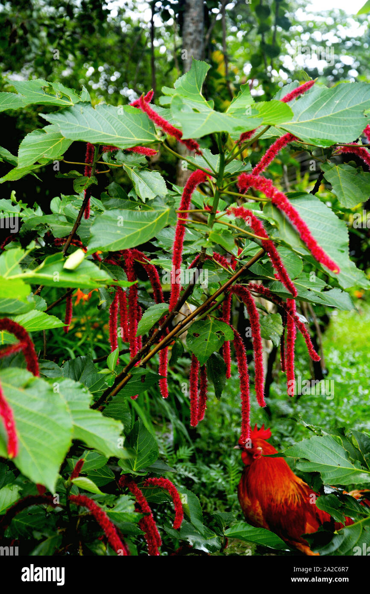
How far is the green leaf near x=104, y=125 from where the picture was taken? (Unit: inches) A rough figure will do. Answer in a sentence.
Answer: The depth of the green leaf near x=104, y=125 is 34 in.
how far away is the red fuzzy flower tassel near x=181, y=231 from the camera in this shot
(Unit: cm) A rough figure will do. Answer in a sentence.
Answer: From where the picture was taken, the red fuzzy flower tassel near x=181, y=231 is about 88 cm away.
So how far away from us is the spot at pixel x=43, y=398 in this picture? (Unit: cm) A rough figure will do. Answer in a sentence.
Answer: Measured from the camera, the spot at pixel x=43, y=398 is 68 cm away.
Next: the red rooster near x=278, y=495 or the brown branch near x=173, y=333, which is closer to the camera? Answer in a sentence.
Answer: Between the red rooster near x=278, y=495 and the brown branch near x=173, y=333, the one closer to the camera is the brown branch.
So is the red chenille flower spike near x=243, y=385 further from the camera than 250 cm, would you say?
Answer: Nope.
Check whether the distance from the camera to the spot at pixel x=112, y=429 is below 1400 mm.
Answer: Yep.
